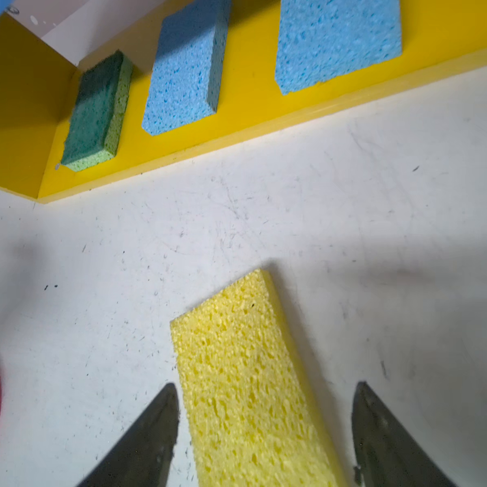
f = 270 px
Taking the yellow sponge at pixel <260, 437> as the fixed target, in which direction, right or left, must the green sponge at pixel <103, 92> travel within the frame?
Answer: right
Tell me whether the yellow sponge at pixel <260, 437> needs to go down or up in the image to reach the green sponge at pixel <103, 92>.
Answer: up
does moving the yellow sponge at pixel <260, 437> to the green sponge at pixel <103, 92> mean bringing it closer to the camera or farther from the camera?
Answer: farther
